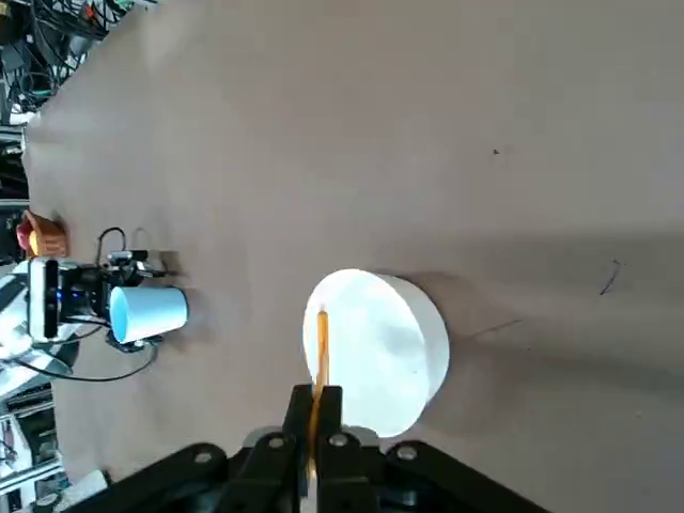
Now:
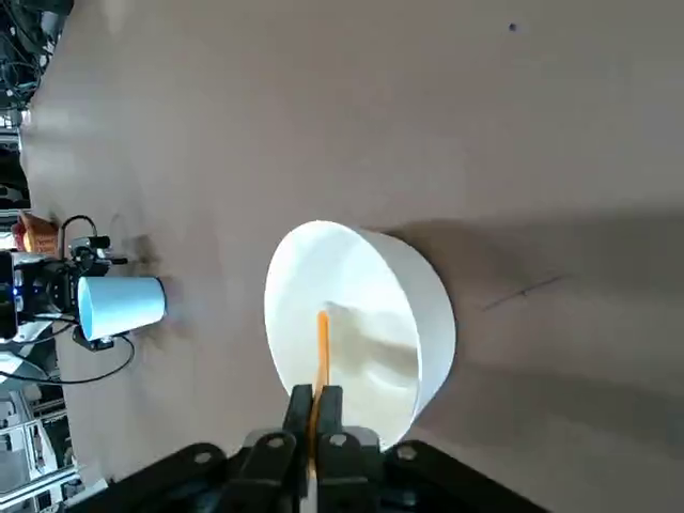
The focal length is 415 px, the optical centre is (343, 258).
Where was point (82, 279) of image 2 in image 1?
[117, 287]
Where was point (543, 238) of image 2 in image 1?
[514, 294]
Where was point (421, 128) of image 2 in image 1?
[432, 205]
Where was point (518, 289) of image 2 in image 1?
[496, 327]
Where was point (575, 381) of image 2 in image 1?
[532, 392]
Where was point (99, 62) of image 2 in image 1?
[131, 89]
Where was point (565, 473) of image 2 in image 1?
[523, 456]
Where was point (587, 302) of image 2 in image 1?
[541, 340]
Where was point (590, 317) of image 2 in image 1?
[543, 350]
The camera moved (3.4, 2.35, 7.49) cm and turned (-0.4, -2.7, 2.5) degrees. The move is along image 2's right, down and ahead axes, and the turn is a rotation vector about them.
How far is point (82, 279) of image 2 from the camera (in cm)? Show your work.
In image 1: (117, 287)
Lens distortion: small
Corrected for the turn = (117, 287) rotated by (0.4, 2.7, -2.5) degrees = (143, 293)
Shift in x = 143 - 82 = 61 px
Pixels from centre = 143 - 343 = -200 px
Depth = (focal length * move right - pixels from centre * move ahead) / shift = (415 * 3.4 - (-200) * 7.49) / 61 = (1411 - (-1498)) / 61 = 2909 / 61 = 47.7 cm
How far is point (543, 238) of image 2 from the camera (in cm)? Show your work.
In image 1: (514, 294)
Lens distortion: small
Corrected for the turn = (514, 294) rotated by (0.4, 2.7, -2.5) degrees = (539, 284)
Shift in y = 284 - 238 = 46 px
Pixels from centre = 284 - 258 = 26 px
Depth = (focal length * move down - pixels from centre * move ahead) / shift = (415 * 2.35 - 26 * 7.49) / 46 = (975.25 - 194.74) / 46 = 780.51 / 46 = 17.0 cm
